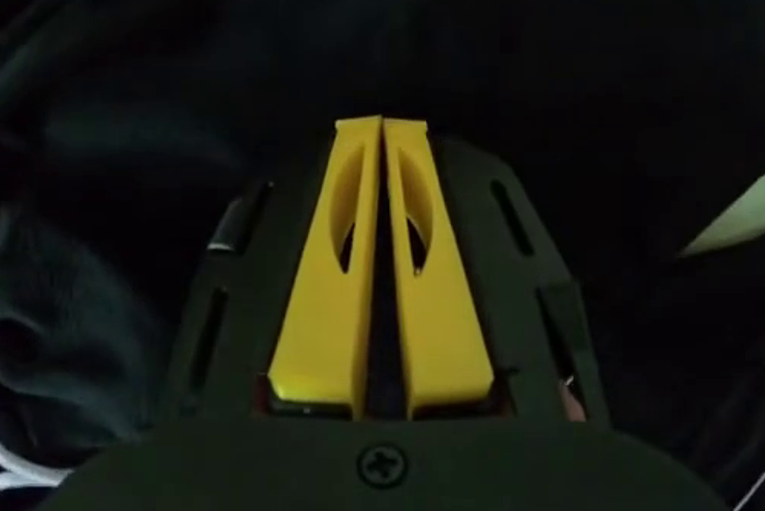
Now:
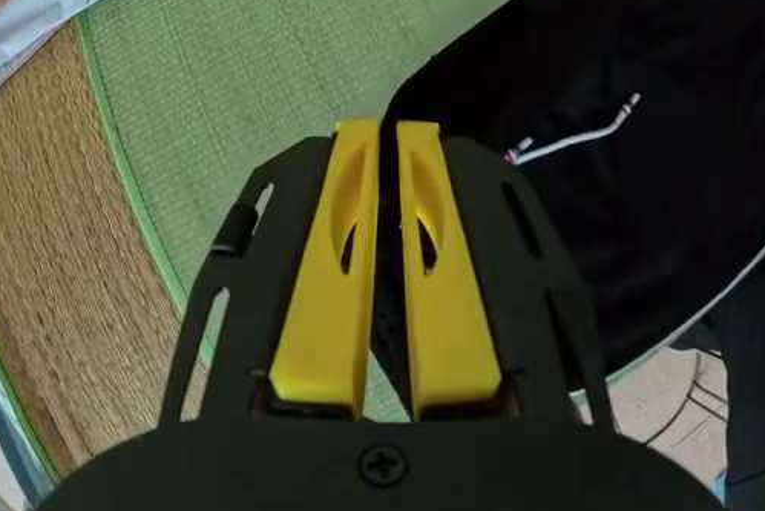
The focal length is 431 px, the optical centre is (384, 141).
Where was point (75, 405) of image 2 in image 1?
out of view
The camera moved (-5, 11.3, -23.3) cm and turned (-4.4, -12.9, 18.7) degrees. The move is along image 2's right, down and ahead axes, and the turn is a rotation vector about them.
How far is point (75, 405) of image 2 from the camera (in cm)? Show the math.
Match in image 1: out of view, so can't triangulate
Depth ≈ 36.3 cm
